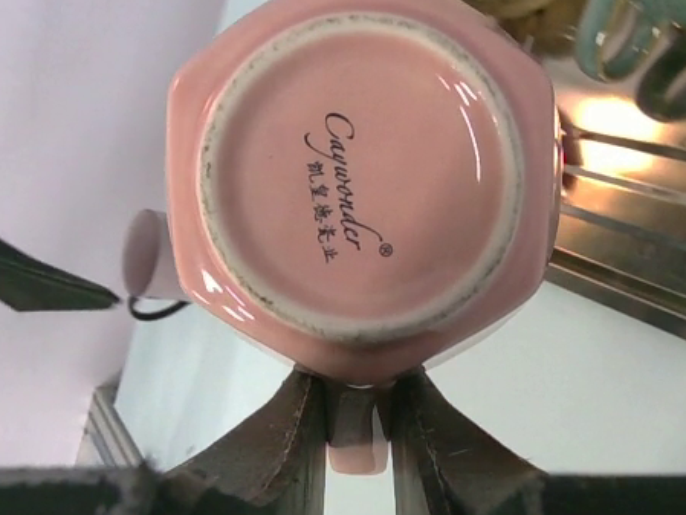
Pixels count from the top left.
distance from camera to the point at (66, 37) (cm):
71
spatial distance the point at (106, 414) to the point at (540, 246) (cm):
87
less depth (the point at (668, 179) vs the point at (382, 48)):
point at (382, 48)
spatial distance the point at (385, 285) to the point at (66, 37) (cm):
74
